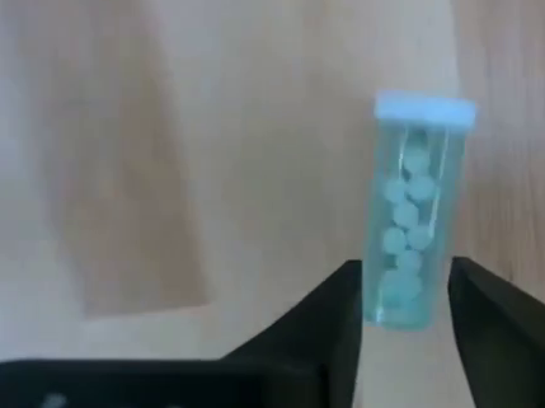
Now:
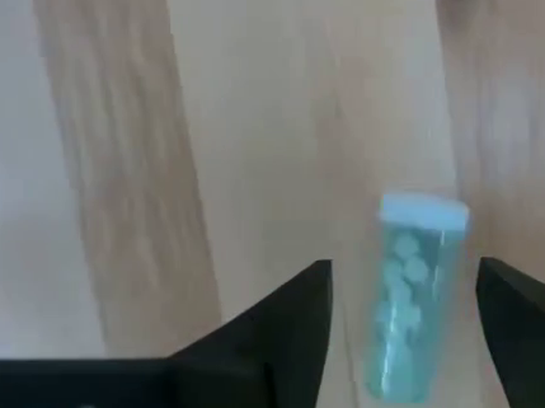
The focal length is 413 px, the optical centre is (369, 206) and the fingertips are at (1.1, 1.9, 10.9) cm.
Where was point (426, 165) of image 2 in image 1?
[423, 60]
